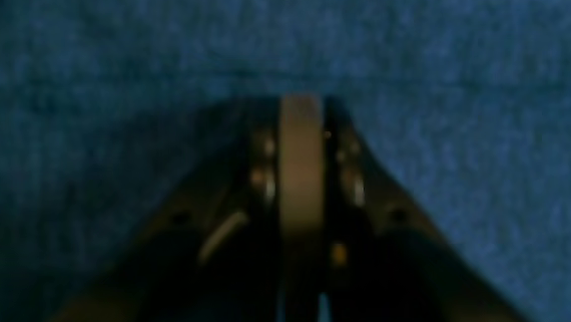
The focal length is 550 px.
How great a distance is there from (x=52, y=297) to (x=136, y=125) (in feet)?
0.134

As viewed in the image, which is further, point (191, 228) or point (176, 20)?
point (176, 20)

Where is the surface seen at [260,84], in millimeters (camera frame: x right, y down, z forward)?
(-5, -17, 122)

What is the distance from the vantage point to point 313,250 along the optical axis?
99mm

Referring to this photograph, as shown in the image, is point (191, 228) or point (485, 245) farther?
point (485, 245)

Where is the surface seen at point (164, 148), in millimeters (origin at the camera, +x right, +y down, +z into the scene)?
(-26, -3, 119)

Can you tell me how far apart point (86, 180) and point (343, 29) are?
0.220 ft

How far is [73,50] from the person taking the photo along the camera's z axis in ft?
0.395

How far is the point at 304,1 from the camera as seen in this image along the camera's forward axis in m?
0.126

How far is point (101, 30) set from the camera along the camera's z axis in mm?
121

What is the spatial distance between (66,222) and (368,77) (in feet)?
0.246

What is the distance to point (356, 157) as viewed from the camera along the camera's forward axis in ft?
0.324

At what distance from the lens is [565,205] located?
0.130 meters

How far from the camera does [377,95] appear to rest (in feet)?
0.417

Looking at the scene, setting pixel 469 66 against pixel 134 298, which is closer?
pixel 134 298

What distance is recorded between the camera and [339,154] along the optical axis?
100 millimetres

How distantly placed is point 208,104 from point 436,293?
0.069 m

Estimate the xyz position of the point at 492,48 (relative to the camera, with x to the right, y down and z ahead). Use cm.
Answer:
(5.2, -2.8, 13.5)

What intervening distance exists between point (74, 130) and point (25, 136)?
1.1 centimetres

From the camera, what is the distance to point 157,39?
4.77 inches

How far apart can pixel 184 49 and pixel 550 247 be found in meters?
0.097
